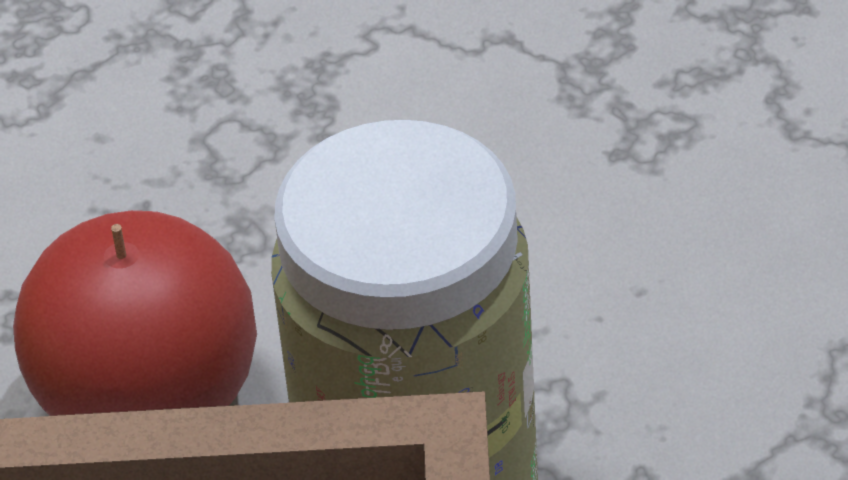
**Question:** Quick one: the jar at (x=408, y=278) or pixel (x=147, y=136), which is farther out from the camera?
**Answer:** Out of pixel (x=147, y=136) and the jar at (x=408, y=278), the one further from the camera is pixel (x=147, y=136).

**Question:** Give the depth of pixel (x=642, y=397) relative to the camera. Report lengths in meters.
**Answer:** Measured from the camera, pixel (x=642, y=397) is 0.802 m away.

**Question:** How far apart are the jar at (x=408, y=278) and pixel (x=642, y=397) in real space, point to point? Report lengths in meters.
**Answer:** The straight-line distance between the jar at (x=408, y=278) and pixel (x=642, y=397) is 0.137 m.

